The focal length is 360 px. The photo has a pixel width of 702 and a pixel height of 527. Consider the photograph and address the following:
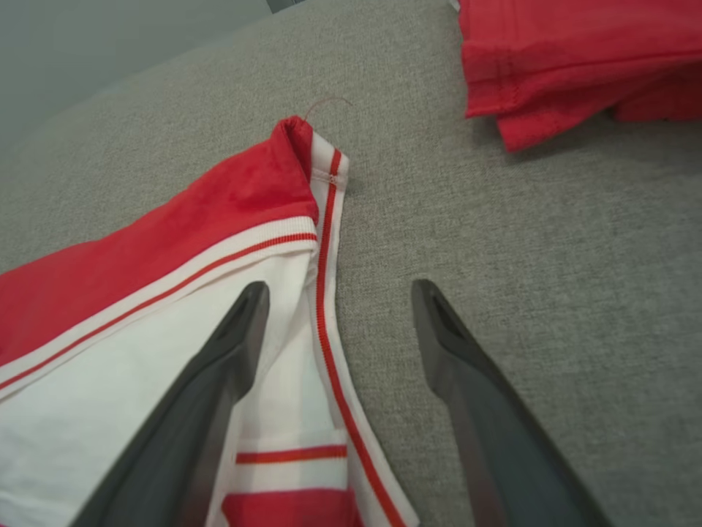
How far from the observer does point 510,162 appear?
146mm

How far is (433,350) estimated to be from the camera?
87 mm

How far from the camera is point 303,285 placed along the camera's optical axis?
0.138 m

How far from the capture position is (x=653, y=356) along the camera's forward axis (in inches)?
4.25

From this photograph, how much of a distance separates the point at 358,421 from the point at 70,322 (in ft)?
0.505

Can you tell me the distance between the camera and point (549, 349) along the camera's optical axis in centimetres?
11.5

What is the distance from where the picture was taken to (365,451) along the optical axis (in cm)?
11.7

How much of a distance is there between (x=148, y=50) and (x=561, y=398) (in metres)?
0.722

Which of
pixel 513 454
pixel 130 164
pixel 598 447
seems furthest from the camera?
pixel 130 164

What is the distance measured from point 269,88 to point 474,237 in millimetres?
159

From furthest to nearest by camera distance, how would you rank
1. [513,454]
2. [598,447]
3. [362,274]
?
[362,274] → [598,447] → [513,454]

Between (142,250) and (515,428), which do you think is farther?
(142,250)

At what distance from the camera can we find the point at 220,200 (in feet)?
0.536

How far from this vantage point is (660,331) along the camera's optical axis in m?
0.110

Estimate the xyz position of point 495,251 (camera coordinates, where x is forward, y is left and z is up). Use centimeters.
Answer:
(13.2, -5.1, 0.4)

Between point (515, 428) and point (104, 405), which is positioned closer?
point (515, 428)

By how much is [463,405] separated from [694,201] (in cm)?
11.3

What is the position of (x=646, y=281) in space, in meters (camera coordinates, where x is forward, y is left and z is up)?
(0.116, -0.091, -0.006)

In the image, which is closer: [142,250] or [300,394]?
[300,394]

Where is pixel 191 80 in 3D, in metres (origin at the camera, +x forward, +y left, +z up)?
(0.263, 0.120, 0.139)

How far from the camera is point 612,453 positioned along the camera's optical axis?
0.334 feet

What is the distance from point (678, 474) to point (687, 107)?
4.59 inches
